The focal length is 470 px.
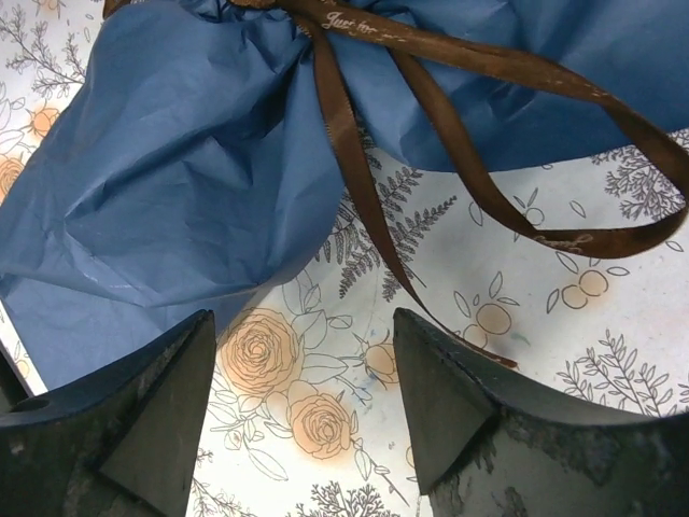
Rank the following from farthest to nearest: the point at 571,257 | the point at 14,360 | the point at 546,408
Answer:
the point at 14,360 → the point at 571,257 → the point at 546,408

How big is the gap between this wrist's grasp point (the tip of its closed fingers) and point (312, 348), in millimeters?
51

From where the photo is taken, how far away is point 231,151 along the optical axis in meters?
0.161

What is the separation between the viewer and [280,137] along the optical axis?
0.167m

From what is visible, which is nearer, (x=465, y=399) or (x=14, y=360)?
(x=465, y=399)

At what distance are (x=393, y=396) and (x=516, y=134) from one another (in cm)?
10.8

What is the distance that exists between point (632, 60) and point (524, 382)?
0.086m

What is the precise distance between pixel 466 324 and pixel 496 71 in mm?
96

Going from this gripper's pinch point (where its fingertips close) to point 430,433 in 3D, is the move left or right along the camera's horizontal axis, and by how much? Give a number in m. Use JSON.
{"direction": "right", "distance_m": 0.032}

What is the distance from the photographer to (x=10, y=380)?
0.234m

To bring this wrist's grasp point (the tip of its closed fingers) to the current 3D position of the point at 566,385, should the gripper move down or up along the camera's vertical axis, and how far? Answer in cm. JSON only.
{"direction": "down", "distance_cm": 2.6}

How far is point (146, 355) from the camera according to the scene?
9.9cm

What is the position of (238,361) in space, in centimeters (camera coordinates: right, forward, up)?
(-4.7, 20.4, -4.6)

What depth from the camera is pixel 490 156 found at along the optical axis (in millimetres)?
136

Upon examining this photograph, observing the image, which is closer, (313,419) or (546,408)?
(546,408)

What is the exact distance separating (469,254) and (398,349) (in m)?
0.060

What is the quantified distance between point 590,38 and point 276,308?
0.144m

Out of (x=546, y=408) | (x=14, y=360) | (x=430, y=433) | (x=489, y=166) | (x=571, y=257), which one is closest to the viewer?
(x=546, y=408)

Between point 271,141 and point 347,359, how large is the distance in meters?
0.092

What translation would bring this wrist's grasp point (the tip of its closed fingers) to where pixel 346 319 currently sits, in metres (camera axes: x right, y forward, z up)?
(0.014, 0.046, -0.005)

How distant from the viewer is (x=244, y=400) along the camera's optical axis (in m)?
0.202

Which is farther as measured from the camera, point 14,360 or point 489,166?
point 14,360

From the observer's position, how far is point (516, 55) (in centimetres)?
12.1

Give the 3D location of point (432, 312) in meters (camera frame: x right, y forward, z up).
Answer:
(0.034, 0.187, -0.022)

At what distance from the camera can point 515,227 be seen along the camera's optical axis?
0.427ft

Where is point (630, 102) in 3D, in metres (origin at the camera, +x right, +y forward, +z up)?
(0.069, 0.118, 0.038)

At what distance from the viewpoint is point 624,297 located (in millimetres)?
173
